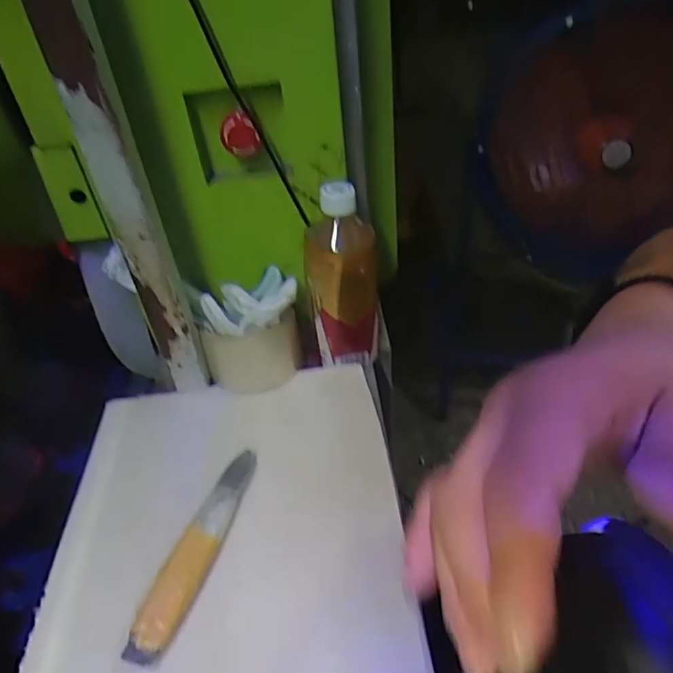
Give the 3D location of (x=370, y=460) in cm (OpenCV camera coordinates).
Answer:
(2.9, 10.7, 46.2)

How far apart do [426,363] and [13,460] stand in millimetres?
1726

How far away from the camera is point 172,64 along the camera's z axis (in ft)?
1.42

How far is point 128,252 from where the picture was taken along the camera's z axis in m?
0.43

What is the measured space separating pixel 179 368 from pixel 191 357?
0.02 m

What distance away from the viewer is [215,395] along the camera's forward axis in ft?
1.72

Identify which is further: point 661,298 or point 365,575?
point 365,575

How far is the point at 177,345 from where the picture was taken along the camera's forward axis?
493mm

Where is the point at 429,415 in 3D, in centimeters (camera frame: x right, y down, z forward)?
(27.7, 23.5, 160.7)

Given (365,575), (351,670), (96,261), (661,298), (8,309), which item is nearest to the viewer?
(661,298)

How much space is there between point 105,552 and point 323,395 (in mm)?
227

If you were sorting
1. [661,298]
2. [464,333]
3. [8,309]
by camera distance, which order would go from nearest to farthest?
[661,298] → [8,309] → [464,333]

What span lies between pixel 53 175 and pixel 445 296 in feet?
5.30

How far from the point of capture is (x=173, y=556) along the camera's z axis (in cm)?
36.7

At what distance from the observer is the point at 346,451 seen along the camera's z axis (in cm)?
47.2

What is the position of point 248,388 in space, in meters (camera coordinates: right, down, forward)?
(-0.089, 0.053, 0.550)

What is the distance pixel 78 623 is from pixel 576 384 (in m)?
0.36

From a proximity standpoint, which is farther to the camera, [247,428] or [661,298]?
[247,428]

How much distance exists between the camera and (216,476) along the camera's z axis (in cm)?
45.4

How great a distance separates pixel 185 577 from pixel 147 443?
0.14 metres

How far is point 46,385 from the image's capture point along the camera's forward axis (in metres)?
0.56

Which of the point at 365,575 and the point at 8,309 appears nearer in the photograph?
the point at 365,575

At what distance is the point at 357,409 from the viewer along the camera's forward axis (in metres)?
0.52
